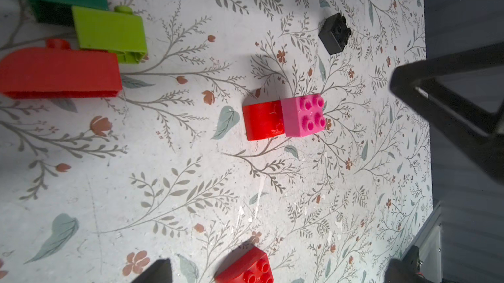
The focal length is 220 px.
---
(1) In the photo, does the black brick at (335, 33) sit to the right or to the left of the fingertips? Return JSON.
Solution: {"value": "right"}
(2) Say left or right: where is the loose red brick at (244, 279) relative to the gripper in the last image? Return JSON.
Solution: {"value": "left"}
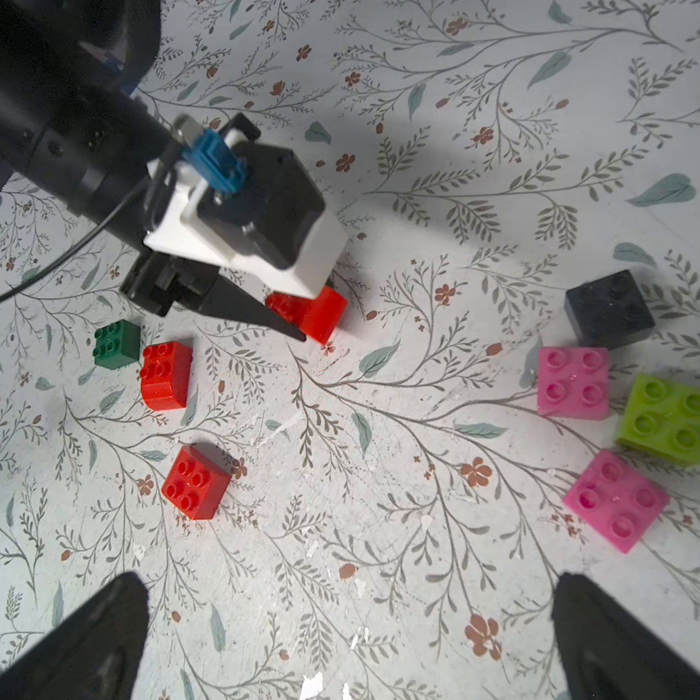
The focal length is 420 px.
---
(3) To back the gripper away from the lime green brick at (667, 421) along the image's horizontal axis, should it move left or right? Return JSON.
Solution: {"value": "left"}
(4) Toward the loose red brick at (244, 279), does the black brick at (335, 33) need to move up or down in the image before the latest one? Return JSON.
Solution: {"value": "down"}
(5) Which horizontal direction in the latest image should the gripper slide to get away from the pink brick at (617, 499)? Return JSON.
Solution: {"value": "left"}
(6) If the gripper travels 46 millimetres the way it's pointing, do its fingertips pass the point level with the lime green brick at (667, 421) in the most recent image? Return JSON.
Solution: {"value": false}
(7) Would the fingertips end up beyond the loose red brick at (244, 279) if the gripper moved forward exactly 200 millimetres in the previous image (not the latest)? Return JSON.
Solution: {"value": true}
